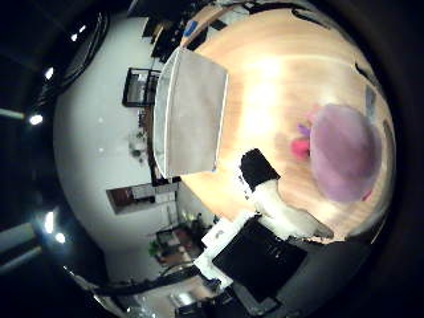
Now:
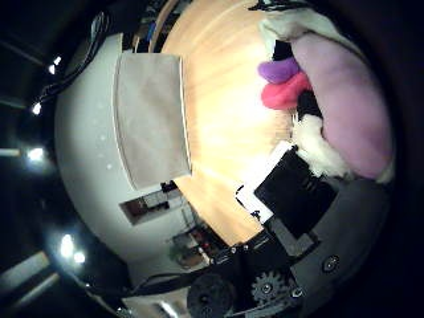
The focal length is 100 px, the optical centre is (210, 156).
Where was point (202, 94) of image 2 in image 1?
[248, 112]
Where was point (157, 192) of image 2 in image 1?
[146, 185]
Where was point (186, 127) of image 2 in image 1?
[221, 131]
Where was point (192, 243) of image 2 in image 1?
[174, 241]
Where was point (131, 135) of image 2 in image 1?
[181, 126]
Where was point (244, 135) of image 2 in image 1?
[277, 148]
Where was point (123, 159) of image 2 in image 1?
[168, 146]
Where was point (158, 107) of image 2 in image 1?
[206, 109]
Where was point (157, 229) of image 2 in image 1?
[139, 222]
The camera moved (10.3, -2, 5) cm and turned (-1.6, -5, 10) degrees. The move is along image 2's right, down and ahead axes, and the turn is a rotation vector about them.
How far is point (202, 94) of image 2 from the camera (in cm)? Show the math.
Same point in image 1: (248, 112)
Lens distortion: too large to triangulate
Estimated depth: about 15.6 cm
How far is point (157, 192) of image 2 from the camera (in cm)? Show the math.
Same point in image 1: (146, 185)
Lens distortion: too large to triangulate
Estimated depth: about 252.5 cm
